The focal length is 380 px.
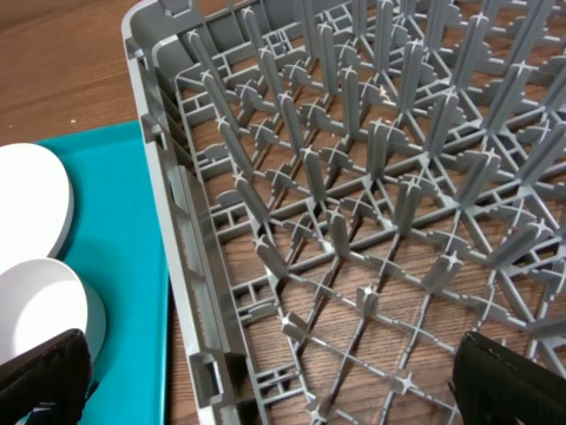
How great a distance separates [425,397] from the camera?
0.278 meters

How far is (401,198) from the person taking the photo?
0.896ft

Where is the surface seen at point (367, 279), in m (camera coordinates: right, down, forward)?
(0.069, 0.054, 0.315)

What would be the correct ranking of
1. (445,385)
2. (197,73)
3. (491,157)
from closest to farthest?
(491,157)
(445,385)
(197,73)

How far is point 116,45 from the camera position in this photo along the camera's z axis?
1.614ft

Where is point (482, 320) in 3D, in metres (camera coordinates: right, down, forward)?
(0.141, 0.076, 0.274)

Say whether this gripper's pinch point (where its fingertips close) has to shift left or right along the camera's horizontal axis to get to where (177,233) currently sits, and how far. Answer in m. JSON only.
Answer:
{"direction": "left", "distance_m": 0.068}

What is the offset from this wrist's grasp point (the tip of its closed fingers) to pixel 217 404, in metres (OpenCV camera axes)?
(-0.034, 0.075, 0.122)

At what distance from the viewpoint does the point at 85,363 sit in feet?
0.304

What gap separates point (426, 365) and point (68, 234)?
0.355m

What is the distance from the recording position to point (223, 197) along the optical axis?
342 millimetres

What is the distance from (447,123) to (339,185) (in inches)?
3.90

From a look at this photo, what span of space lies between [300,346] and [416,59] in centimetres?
24.2

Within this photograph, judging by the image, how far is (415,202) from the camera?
10.35 inches

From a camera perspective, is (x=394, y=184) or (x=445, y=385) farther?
(x=394, y=184)

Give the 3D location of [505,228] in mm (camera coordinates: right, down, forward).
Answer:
(174, 12, 305)

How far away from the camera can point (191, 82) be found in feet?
1.356

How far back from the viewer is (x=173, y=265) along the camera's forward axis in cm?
24.6

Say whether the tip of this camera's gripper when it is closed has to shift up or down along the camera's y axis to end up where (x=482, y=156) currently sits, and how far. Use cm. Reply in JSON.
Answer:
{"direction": "up", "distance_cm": 7.0}

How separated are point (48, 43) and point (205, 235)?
1.381ft

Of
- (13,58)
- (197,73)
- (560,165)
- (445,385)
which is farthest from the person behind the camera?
(13,58)

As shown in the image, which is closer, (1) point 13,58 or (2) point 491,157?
(2) point 491,157

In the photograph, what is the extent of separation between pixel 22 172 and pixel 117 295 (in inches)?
7.68

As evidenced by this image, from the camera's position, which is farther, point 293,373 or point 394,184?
point 394,184

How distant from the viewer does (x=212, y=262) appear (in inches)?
12.02

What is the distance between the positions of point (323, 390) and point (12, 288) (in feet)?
0.952

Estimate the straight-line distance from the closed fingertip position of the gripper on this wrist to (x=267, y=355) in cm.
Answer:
22.6
